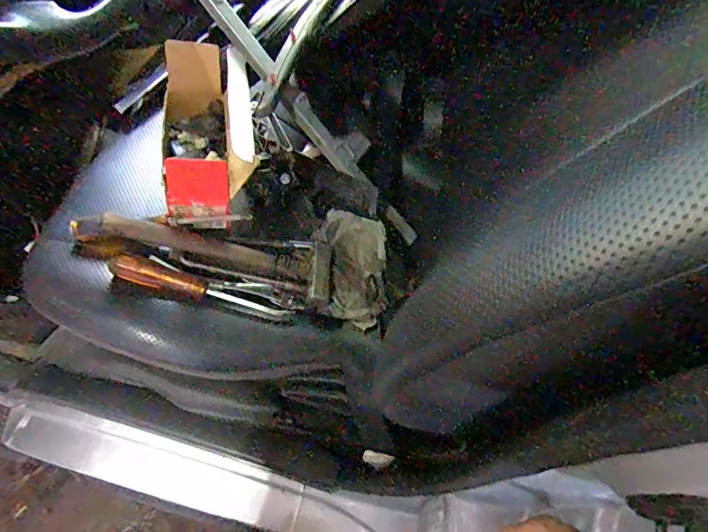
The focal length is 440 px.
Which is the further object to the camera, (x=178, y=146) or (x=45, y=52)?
(x=178, y=146)

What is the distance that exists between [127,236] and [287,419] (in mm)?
299

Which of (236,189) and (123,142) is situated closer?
(236,189)

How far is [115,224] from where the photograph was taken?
488 millimetres

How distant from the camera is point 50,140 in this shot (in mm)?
559

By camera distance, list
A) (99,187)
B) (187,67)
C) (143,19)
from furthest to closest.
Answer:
(99,187), (143,19), (187,67)

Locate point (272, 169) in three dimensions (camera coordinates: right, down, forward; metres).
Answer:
(-0.108, -0.127, 0.584)

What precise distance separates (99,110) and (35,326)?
635 millimetres

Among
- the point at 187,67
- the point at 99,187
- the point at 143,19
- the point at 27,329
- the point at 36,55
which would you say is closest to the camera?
the point at 36,55

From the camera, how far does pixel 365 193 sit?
22.62 inches

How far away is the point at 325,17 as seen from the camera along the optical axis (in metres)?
0.574

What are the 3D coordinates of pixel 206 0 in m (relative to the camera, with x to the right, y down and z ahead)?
(-0.170, -0.306, 0.510)

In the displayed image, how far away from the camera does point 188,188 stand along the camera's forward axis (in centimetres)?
49.7

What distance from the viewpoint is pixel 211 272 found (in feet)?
1.693

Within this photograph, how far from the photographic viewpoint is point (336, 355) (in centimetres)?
54.3

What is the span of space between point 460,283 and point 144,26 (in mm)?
567

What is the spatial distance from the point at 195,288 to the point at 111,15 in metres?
0.360

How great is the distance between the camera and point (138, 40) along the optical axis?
62.5 centimetres

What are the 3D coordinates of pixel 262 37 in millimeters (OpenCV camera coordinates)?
(-118, -292, 566)

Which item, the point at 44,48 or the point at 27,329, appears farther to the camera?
the point at 27,329

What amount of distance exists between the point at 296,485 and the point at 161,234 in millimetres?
365

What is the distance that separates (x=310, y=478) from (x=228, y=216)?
353mm

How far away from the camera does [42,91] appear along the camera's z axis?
48.9 centimetres
